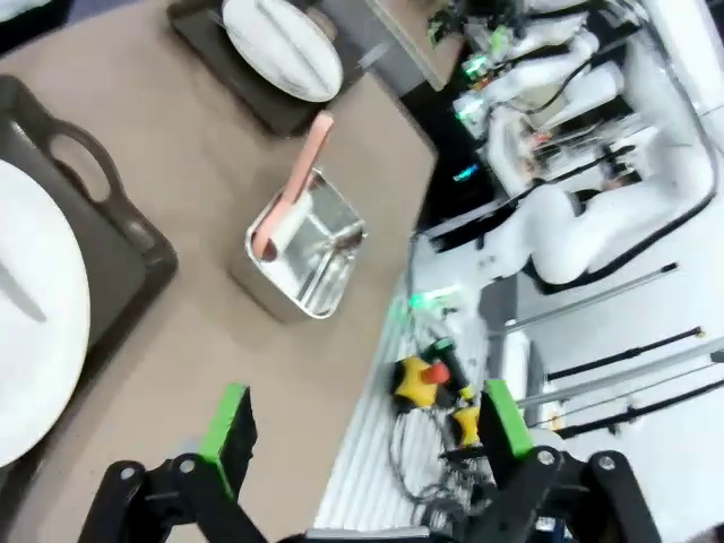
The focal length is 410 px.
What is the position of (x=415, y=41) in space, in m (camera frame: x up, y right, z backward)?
(1.014, 0.235, -1.556)

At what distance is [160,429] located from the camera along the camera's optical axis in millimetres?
310

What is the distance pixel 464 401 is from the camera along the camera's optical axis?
0.938 m

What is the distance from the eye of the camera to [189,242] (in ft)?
1.303

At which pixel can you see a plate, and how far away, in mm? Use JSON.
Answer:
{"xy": [34, 328], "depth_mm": 243}

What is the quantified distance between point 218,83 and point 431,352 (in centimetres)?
69.0

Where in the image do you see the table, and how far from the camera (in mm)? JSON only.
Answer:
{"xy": [194, 341], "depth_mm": 367}

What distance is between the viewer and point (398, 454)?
0.740 metres

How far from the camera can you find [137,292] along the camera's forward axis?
0.332 metres

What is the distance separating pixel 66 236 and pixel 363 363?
1.263 ft

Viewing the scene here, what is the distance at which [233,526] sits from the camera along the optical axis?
7.4 cm

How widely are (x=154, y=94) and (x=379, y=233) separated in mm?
398

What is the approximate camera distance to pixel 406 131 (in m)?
0.882

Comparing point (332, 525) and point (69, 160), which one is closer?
point (69, 160)

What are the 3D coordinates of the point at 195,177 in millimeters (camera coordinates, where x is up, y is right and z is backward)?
(113, -185, -425)

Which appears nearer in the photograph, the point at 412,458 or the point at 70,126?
the point at 70,126

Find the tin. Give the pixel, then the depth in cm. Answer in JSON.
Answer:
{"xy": [322, 266], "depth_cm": 53.0}

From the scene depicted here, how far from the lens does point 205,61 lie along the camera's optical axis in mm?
489

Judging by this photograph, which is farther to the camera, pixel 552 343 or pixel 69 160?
pixel 552 343

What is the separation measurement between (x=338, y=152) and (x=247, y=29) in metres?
0.263
